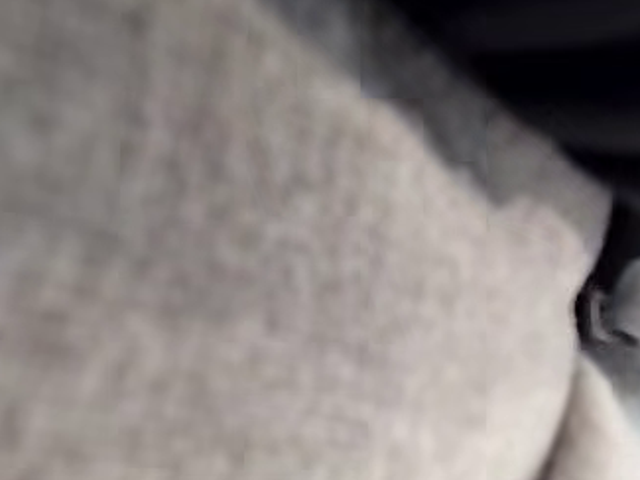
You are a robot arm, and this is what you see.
point [262, 359] z distance from camera: 7.2 centimeters.
point [30, 451] z distance from camera: 5.8 centimeters.
point [233, 327] z distance from camera: 7.1 centimeters.
